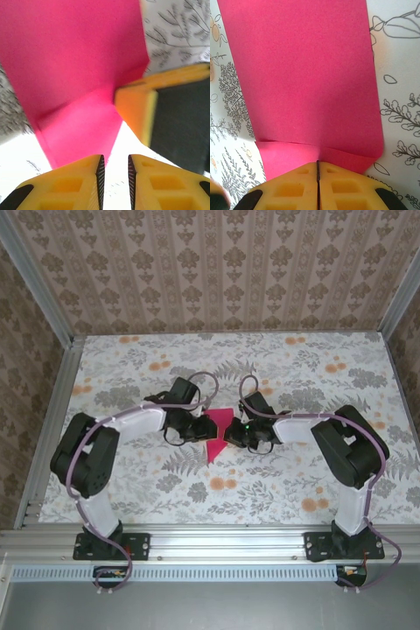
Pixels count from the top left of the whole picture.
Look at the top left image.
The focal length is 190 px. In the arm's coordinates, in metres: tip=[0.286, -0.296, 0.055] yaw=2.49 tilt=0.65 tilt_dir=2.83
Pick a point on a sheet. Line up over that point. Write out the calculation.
Sheet: at (67, 49)
Going straight down, the gripper lands at: (79, 132)
Gap right in the image ~ -0.004 m
Gap up in the image ~ 0.055 m
Image right, in the arm's axes = (cos(yaw), sin(yaw)) = (cos(2.49), sin(2.49)) = (-0.795, 0.606)
Image up, in the arm's axes = (-sin(yaw), cos(yaw)) = (-0.606, -0.795)
Move = gap right * image right + gap up * image up = -0.004 * (-0.795, 0.606) + 0.055 * (-0.606, -0.795) = (-0.030, -0.046) m
Goal = tip + move = (0.286, -0.296) + (-0.030, -0.046) = (0.256, -0.342) m
Length of the move = sqrt((-0.030)**2 + (-0.046)**2) = 0.055 m
Already lined up (within 0.02 m)? 0.055 >= 0.02, so no
